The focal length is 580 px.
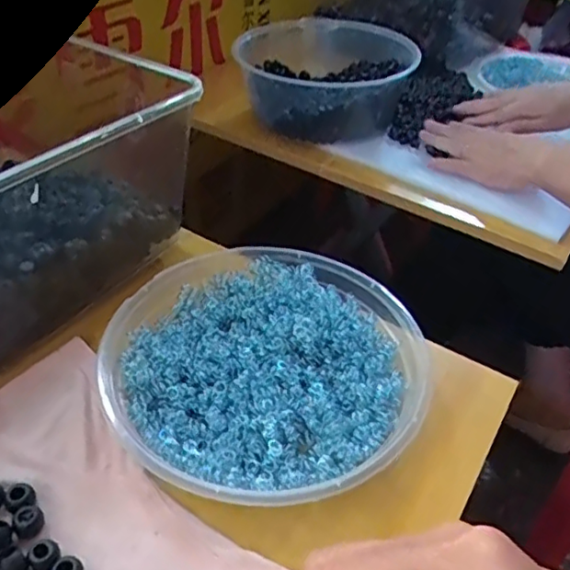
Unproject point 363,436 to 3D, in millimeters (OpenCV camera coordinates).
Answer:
(47, 90, 349)

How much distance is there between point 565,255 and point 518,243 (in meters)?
0.048

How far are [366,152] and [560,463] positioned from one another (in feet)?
2.112

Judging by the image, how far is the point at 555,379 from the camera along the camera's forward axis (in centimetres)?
93.7

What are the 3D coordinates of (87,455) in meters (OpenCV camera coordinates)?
(-0.116, 0.100, 0.343)

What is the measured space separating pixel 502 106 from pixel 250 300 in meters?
0.508

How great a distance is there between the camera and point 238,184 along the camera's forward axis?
134.3cm

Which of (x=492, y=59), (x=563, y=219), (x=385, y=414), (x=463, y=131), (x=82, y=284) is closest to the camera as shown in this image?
(x=385, y=414)

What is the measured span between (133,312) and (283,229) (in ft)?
3.252

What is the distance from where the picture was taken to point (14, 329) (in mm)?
389

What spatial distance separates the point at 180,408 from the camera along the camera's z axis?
0.353 metres

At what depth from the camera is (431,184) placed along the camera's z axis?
0.692 meters

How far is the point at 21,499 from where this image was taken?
316 millimetres

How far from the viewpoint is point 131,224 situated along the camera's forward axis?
43.0 centimetres

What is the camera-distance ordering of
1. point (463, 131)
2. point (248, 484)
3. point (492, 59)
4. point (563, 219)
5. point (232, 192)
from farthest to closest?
point (232, 192)
point (492, 59)
point (463, 131)
point (563, 219)
point (248, 484)

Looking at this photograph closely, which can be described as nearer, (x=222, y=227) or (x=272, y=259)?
(x=272, y=259)

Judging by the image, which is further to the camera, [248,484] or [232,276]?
[232,276]

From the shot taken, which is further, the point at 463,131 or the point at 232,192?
the point at 232,192

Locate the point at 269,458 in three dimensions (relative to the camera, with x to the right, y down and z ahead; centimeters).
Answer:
(-0.9, 10.1, 33.9)

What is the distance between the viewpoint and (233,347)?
1.295 feet

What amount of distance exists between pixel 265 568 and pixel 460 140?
548 mm

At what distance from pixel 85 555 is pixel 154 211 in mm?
252

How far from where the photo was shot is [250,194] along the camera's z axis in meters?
1.348
